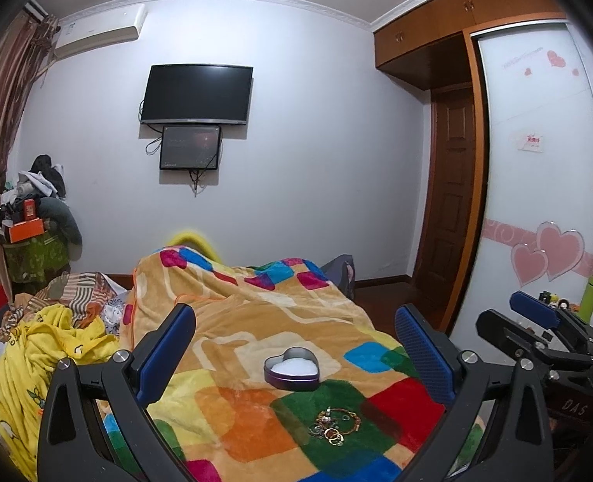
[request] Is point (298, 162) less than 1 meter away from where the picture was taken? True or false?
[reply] False.
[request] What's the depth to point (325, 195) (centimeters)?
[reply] Depth: 181.4 centimeters.
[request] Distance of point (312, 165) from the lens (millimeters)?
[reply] It's about 1714 millimeters away.
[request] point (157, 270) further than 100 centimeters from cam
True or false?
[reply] False.
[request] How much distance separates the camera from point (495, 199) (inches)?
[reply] Depth: 35.7 inches.
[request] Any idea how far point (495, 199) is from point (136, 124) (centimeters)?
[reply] approx 222.1 centimeters
